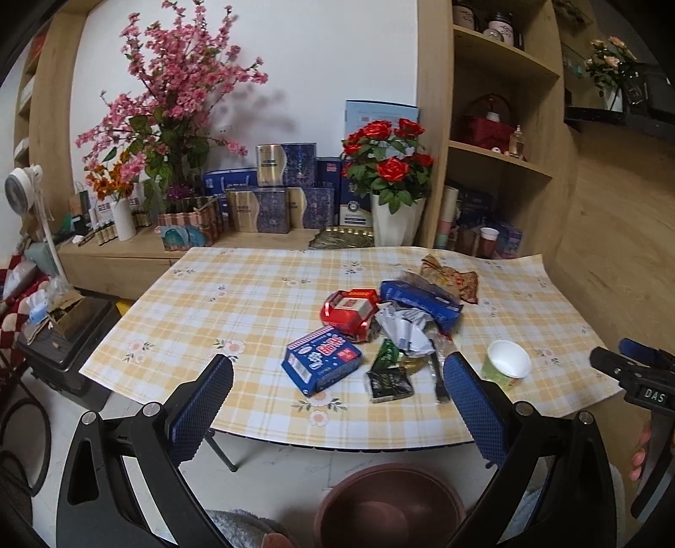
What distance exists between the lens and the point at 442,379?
13.69 inches

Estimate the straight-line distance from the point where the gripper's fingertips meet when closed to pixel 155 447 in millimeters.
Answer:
97

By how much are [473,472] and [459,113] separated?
1292 mm

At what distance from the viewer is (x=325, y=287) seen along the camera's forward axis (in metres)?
0.593

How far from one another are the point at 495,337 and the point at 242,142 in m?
1.139

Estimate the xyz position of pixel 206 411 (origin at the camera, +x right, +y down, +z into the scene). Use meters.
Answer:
(-0.048, 0.049, 0.080)

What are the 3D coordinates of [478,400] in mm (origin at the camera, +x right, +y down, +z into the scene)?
(52, 43, 76)

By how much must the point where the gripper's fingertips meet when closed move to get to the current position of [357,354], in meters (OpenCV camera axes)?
(0.032, 0.075, 0.240)

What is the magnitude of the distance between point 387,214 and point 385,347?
0.465 metres

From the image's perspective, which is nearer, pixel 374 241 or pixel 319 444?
pixel 319 444

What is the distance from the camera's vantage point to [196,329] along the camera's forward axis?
0.446 meters

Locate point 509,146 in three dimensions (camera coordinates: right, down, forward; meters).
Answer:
(0.586, -0.452, 0.643)

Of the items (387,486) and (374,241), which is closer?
(387,486)

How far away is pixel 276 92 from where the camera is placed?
0.837 m

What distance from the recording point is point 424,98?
0.702 m

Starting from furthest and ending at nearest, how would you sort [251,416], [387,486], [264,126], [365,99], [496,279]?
[264,126]
[365,99]
[496,279]
[387,486]
[251,416]

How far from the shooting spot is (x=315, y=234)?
94.8 cm

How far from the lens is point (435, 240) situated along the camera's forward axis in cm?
78.4

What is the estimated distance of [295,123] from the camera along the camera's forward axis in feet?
2.985

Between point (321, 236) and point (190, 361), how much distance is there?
65.0cm

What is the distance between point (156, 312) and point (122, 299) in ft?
2.716

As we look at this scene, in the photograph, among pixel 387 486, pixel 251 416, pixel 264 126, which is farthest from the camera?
pixel 264 126

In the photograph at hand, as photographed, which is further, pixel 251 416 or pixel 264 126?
pixel 264 126

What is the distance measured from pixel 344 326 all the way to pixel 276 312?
0.169 meters

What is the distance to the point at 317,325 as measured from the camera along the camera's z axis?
48.0 cm

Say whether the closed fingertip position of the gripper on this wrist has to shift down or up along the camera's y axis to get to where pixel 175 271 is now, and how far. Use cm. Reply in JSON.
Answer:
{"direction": "up", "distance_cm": 6.0}

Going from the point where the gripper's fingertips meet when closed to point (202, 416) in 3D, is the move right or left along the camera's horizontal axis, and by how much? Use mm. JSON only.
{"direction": "left", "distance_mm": 49}
